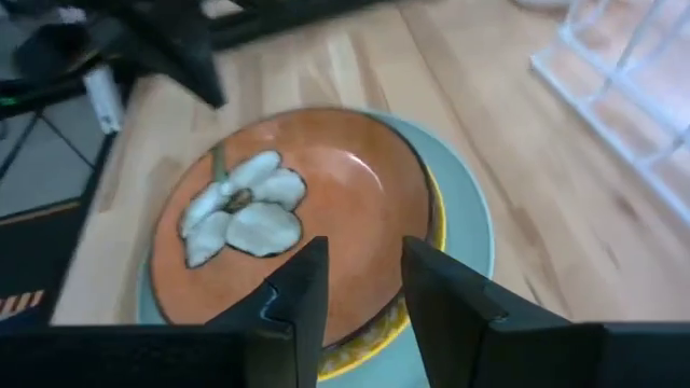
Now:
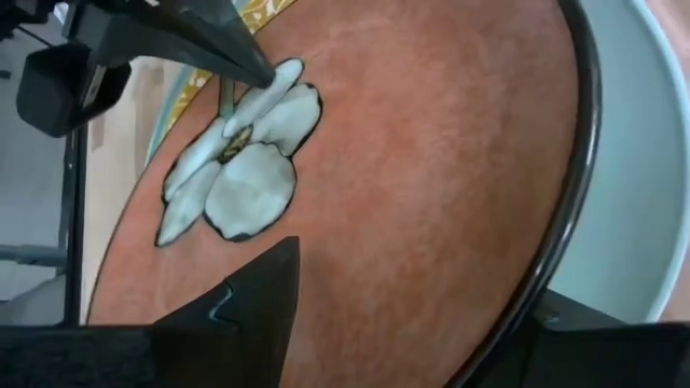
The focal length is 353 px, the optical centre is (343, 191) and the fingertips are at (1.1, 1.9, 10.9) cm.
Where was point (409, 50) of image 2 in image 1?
[353, 162]
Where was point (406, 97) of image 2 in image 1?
[358, 185]
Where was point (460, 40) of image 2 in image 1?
[381, 164]
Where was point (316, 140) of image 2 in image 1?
[308, 203]
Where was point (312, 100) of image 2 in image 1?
[296, 179]
